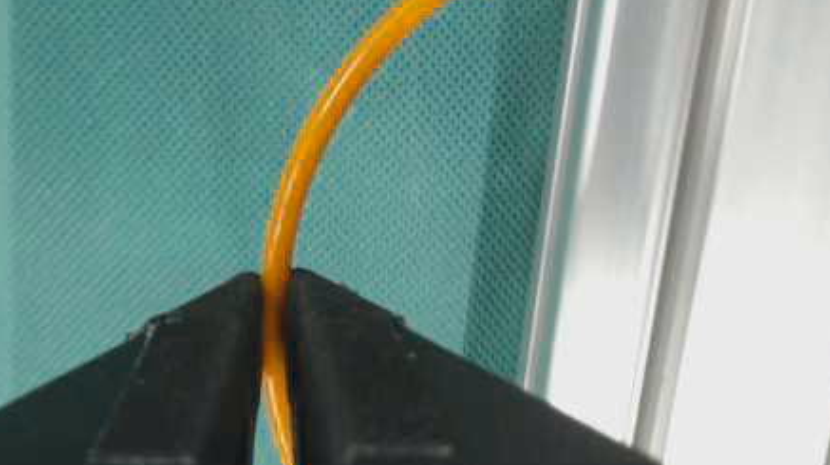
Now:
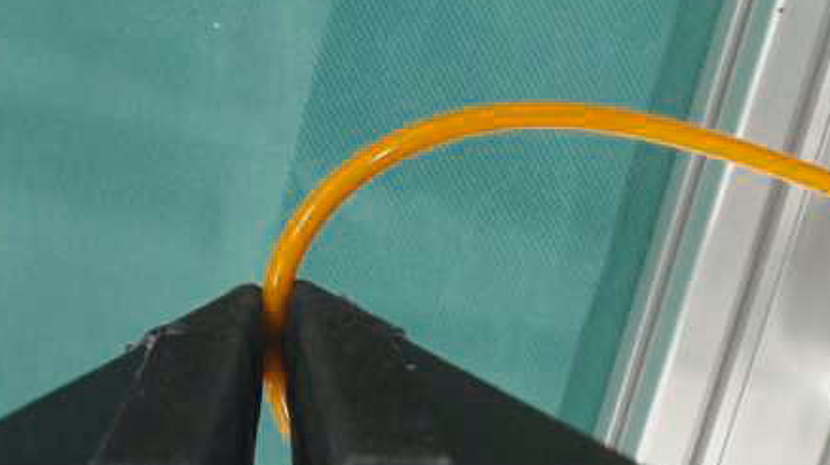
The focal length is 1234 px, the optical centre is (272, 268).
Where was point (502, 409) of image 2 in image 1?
on the gripper
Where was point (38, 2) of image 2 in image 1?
out of view
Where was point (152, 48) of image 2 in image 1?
out of view
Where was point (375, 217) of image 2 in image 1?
out of view
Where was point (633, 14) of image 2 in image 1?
out of view
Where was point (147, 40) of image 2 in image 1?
out of view
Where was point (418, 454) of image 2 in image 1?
on the gripper
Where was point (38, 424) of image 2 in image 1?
on the gripper
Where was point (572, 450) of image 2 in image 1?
on the gripper
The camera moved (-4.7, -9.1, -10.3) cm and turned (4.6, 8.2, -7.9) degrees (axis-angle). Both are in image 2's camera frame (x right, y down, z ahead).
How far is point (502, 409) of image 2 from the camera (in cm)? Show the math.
In image 1: it moves with the camera, so can't triangulate
Depth ≈ 10.0 cm
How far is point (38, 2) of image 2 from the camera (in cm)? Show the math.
In image 1: out of view, so can't triangulate
Depth ≈ 27.5 cm
